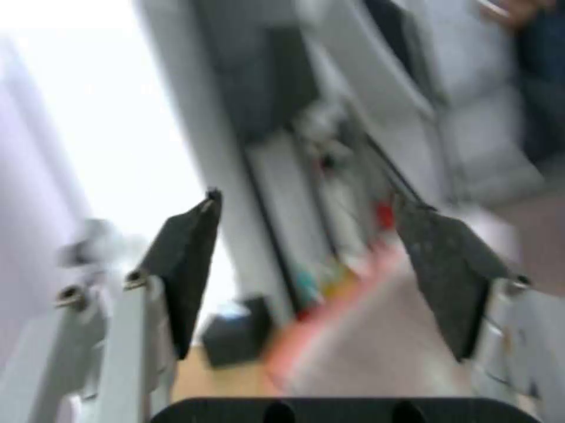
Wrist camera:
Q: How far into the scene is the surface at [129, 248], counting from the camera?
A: Roughly 97.4 cm.
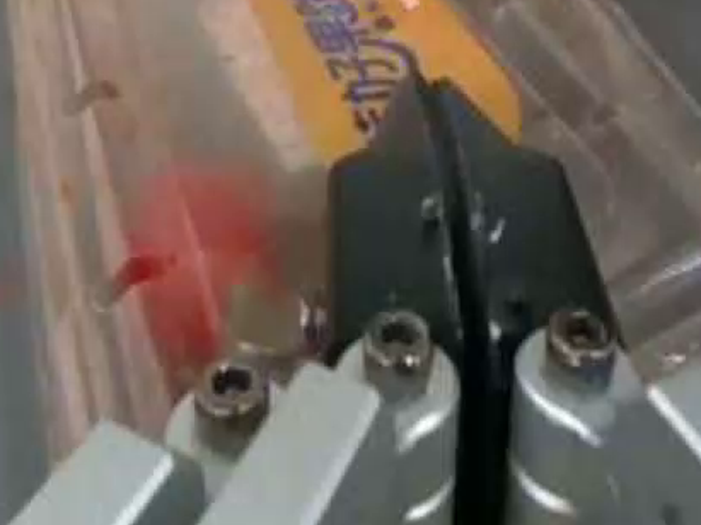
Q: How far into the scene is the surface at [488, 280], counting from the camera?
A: Roughly 10.6 cm.
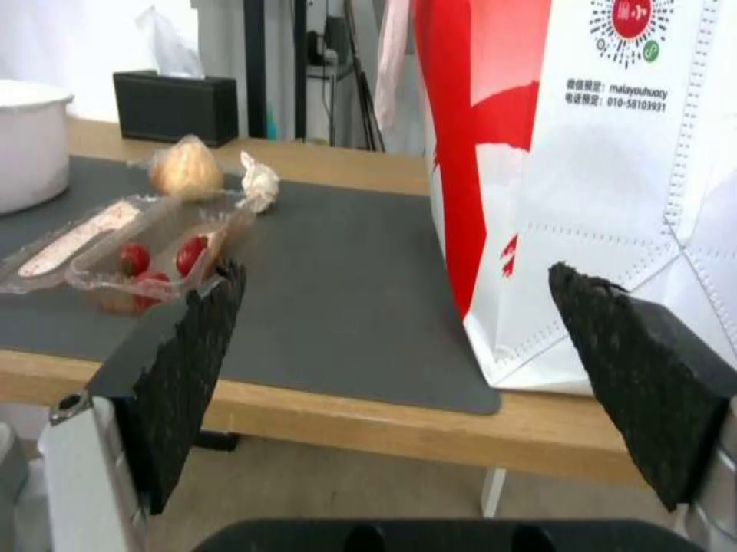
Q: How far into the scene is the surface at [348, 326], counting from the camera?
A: Roughly 33.0 cm.
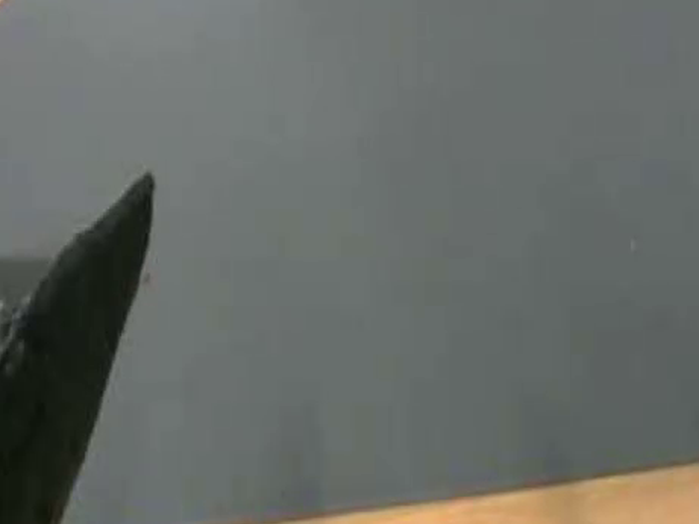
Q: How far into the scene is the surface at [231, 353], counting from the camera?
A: Roughly 19.9 cm.
